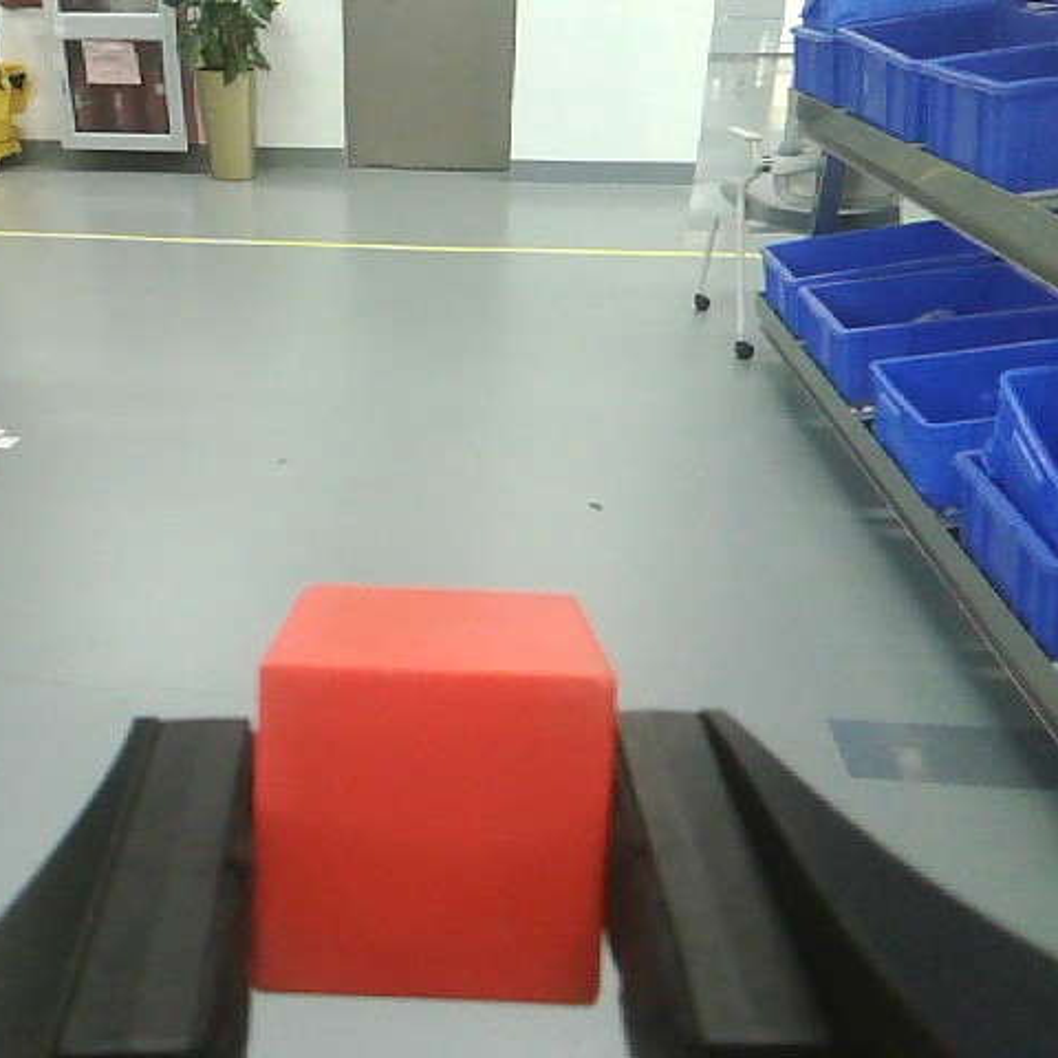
(1) I'd like to know the width of the red block. (Unit: meters) Answer in a sentence.
Solution: The red block is roughly 0.034 m across.
